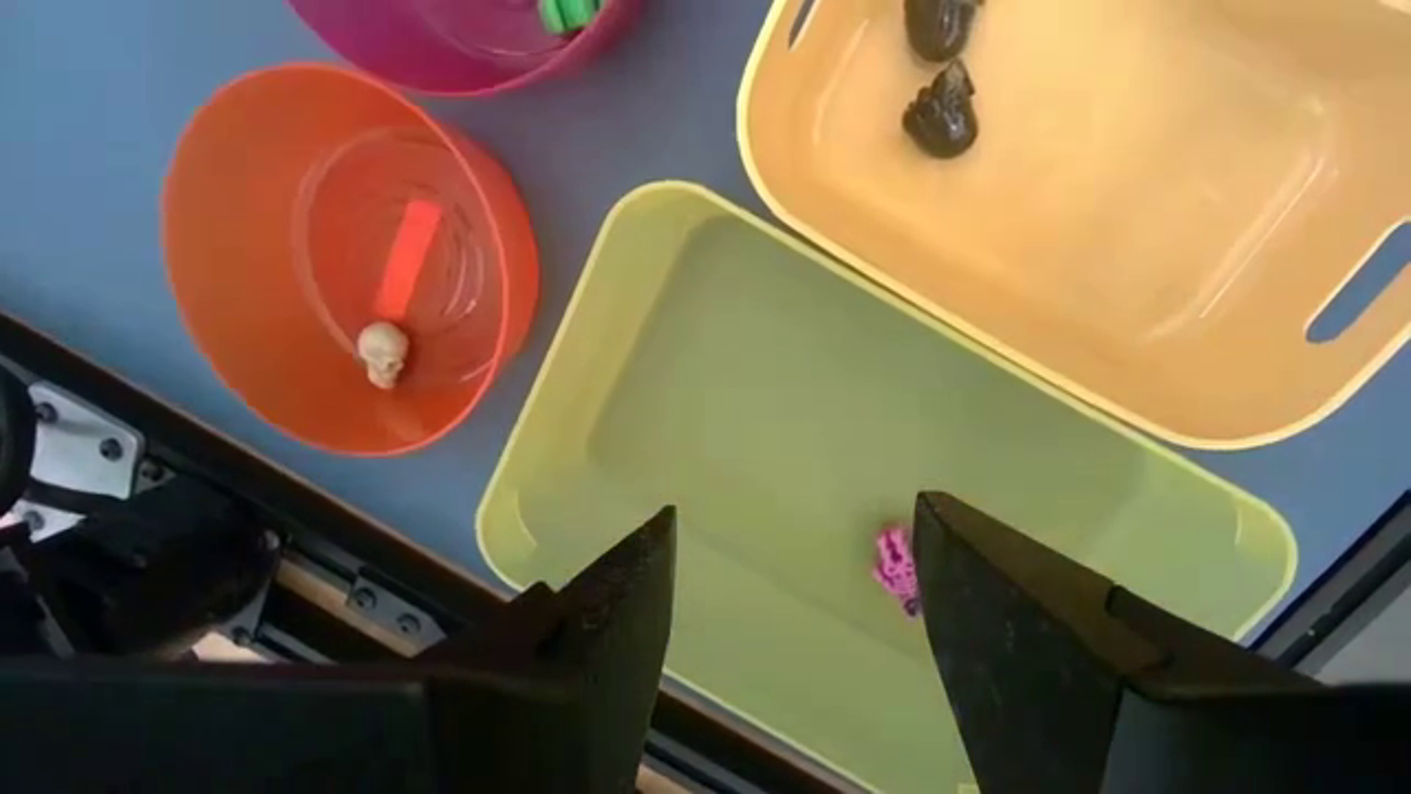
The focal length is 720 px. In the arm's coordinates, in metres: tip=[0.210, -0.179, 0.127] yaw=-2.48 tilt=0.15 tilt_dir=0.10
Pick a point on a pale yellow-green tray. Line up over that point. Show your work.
Pale yellow-green tray: pixel (728, 331)
Spot straight below the gripper: (796, 353)
Error right in the image ≈ -0.024 m
Error up in the image ≈ 0.007 m
Image right, in the arm's axes = (cos(yaw), sin(yaw)) = (cos(-2.48), sin(-2.48)) = (-0.789, -0.614)
Image up, in the arm's axes = (-sin(yaw), cos(yaw)) = (0.614, -0.789)
Move = error right × image right + error up × image up = -0.024 × (-0.789, -0.614) + 0.007 × (0.614, -0.789) = (0.023, 0.009) m
New position = tip + move = (0.210, -0.179) + (0.023, 0.009) = (0.233, -0.170) m
Length of the move = √(0.023² + 0.009²) = 0.025 m
Lined up before moving (within 0.02 m)? 0.025 ≥ 0.02, so no
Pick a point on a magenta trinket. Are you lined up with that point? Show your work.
Magenta trinket: pixel (896, 567)
Spot straight below the gripper: (796, 353)
Error right in the image ≈ 0.036 m
Error up in the image ≈ -0.074 m
Image right, in the arm's axes = (cos(yaw), sin(yaw)) = (cos(-2.48), sin(-2.48)) = (-0.789, -0.614)
Image up, in the arm's axes = (-sin(yaw), cos(yaw)) = (0.614, -0.789)
Move = error right × image right + error up × image up = 0.036 × (-0.789, -0.614) + (-0.074) × (0.614, -0.789) = (-0.074, 0.036) m
New position = tip + move = (0.210, -0.179) + (-0.074, 0.036) = (0.136, -0.143) m
Length of the move = √((-0.074)² + 0.036²) = 0.082 m
Lined up (within 0.02 m)? 0.082 ≥ 0.02, so no
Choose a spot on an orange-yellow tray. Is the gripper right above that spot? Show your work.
Orange-yellow tray: pixel (1147, 221)
Spot straight below the gripper: (796, 353)
Error right in the image ≈ 0.101 m
Error up in the image ≈ 0.044 m
Image right, in the arm's axes = (cos(yaw), sin(yaw)) = (cos(-2.48), sin(-2.48)) = (-0.789, -0.614)
Image up, in the arm's axes = (-sin(yaw), cos(yaw)) = (0.614, -0.789)
Move = error right × image right + error up × image up = 0.101 × (-0.789, -0.614) + 0.044 × (0.614, -0.789) = (-0.053, -0.097) m
New position = tip + move = (0.210, -0.179) + (-0.053, -0.097) = (0.157, -0.276) m
Length of the move = √((-0.053)² + (-0.097)²) = 0.111 m
Lined up (within 0.02 m)? 0.111 ≥ 0.02, so no
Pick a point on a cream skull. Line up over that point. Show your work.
Cream skull: pixel (384, 349)
Spot straight below the gripper: (796, 353)
Error right in the image ≈ -0.148 m
Error up in the image ≈ -0.001 m
Image right, in the arm's axes = (cos(yaw), sin(yaw)) = (cos(-2.48), sin(-2.48)) = (-0.789, -0.614)
Image up, in the arm's axes = (-sin(yaw), cos(yaw)) = (0.614, -0.789)
Move = error right × image right + error up × image up = -0.148 × (-0.789, -0.614) + (-0.001) × (0.614, -0.789) = (0.116, 0.092) m
New position = tip + move = (0.210, -0.179) + (0.116, 0.092) = (0.326, -0.087) m
Length of the move = √(0.116² + 0.092²) = 0.148 m
Lined up before moving (within 0.02 m)? 0.148 ≥ 0.02, so no
